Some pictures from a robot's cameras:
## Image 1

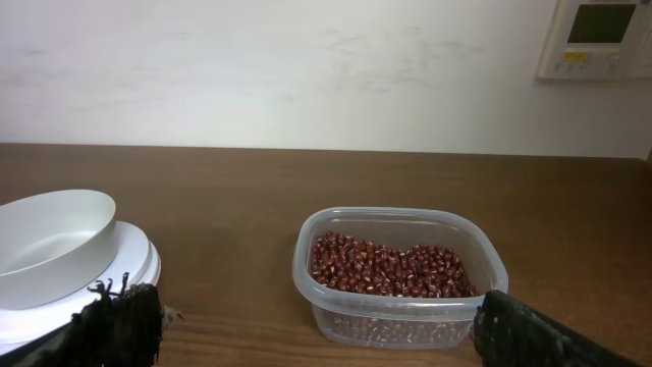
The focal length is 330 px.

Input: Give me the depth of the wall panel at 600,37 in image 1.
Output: The scene depth at the wall panel at 600,37 in image 1 is 0.504 m.
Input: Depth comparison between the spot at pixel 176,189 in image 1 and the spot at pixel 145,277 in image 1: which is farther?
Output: Seen from the camera, of the spot at pixel 176,189 in image 1 and the spot at pixel 145,277 in image 1 the further one is the spot at pixel 176,189 in image 1.
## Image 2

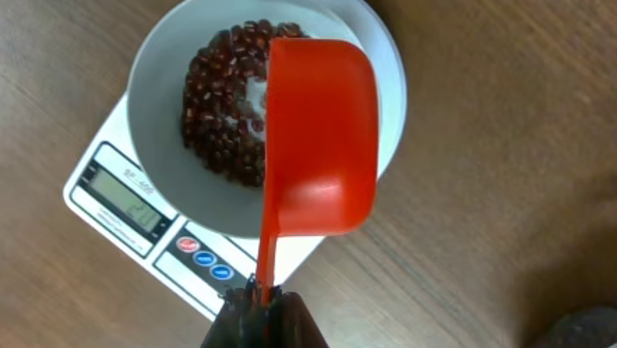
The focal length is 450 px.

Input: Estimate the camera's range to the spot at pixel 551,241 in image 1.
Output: The range from the camera to the spot at pixel 551,241 in image 1 is 0.395 m.
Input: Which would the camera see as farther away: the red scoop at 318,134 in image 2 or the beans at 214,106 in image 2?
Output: Out of the red scoop at 318,134 in image 2 and the beans at 214,106 in image 2, the one further from the camera is the beans.
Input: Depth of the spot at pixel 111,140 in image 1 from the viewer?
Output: Along the camera's viewing axis, the spot at pixel 111,140 in image 1 is 0.648 m out.
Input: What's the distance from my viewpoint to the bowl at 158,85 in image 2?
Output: The scene depth at the bowl at 158,85 in image 2 is 0.225 m.
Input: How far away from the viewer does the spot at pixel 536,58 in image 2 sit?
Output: In camera coordinates, the spot at pixel 536,58 in image 2 has a depth of 0.277 m.
